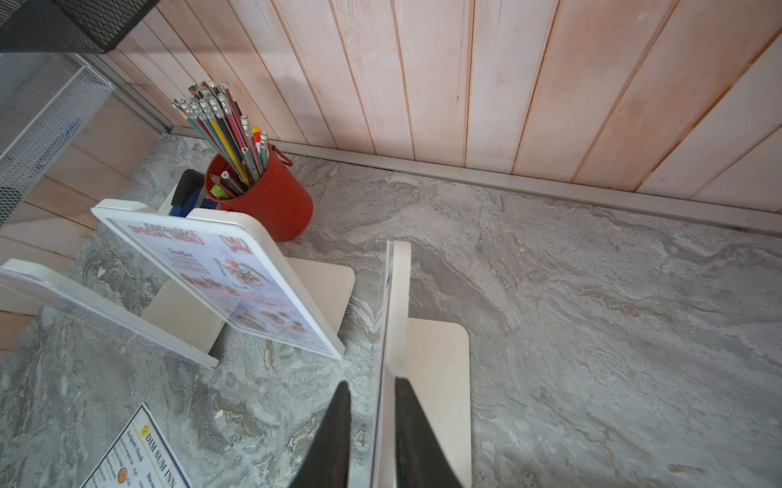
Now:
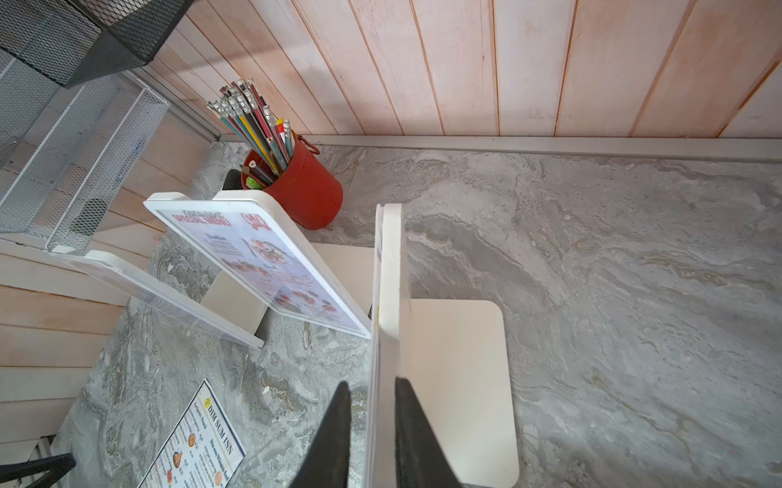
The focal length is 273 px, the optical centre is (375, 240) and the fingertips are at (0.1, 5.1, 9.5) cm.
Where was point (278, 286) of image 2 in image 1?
[244, 305]
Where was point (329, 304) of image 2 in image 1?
[300, 325]
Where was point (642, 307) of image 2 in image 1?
[579, 333]
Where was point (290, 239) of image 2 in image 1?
[272, 264]
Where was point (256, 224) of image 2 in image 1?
[236, 246]
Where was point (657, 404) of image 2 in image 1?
[589, 417]
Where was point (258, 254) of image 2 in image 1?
[230, 274]
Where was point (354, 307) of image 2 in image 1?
[325, 328]
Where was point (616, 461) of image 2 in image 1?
[558, 471]
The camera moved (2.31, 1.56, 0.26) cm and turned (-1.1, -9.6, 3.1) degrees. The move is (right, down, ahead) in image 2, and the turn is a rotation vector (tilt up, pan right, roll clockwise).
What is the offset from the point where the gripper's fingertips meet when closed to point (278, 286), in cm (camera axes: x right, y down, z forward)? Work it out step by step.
Same point in image 1: (244, 305)
Lens distortion: small
Without the rotation = (244, 305) rotated by (1.1, 9.6, -3.1) degrees = (300, 301)
Parallax in x = 300 − 278 = 22 px
Pixels from centre = 300 − 375 = -75 px
Depth = (focal length × move right − pixels from centre × move ahead) ÷ parallax = (273 × 2.31 − (-75) × 0.26) ÷ 22 = (630.63 − (-19.5)) ÷ 22 = 650.13 ÷ 22 = 29.6 cm
Right of the camera ≈ -10.4 cm
Down from the camera ≈ 4.6 cm
Offset = (right, down, depth) − fingertips = (-10.4, 4.6, 29.6) − (0.1, 5.1, 9.5) = (-10.5, -0.5, 20.1) cm
Between the fingers? no
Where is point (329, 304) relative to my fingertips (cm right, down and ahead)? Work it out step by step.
Same point in image 1: (300, 325)
Lens distortion: small
Without the rotation = (300, 325) rotated by (1.1, 9.6, -3.1) degrees = (352, 319)
Parallax in x = 352 − 329 = 23 px
Pixels from centre = 352 − 375 = -23 px
Depth = (focal length × move right − pixels from centre × move ahead) ÷ parallax = (273 × 2.31 − (-23) × 0.26) ÷ 23 = (630.63 − (-5.98)) ÷ 23 = 636.61 ÷ 23 = 27.7 cm
Right of the camera ≈ -4.6 cm
Down from the camera ≈ 6.0 cm
Offset = (right, down, depth) − fingertips = (-4.6, 6.0, 27.7) − (0.1, 5.1, 9.5) = (-4.7, 0.9, 18.2) cm
Between the fingers? no
